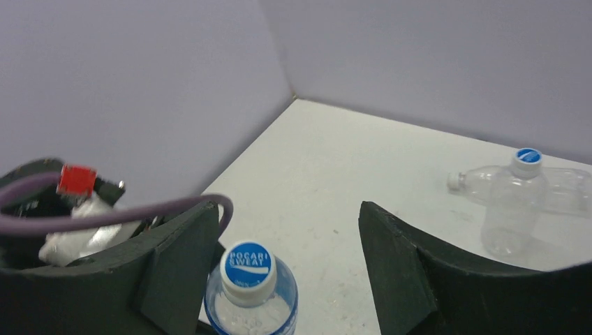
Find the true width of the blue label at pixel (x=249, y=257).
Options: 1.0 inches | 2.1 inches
1.0 inches
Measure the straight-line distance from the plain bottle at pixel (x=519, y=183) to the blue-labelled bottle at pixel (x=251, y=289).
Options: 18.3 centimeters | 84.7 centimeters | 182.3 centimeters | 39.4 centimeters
39.4 centimeters
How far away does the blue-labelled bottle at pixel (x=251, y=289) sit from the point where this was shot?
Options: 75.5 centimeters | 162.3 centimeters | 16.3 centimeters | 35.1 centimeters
16.3 centimeters
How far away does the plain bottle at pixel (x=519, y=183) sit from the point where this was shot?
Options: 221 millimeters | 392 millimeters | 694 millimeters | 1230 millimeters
392 millimeters
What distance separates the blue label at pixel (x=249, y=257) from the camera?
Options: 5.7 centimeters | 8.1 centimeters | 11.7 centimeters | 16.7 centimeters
16.7 centimeters
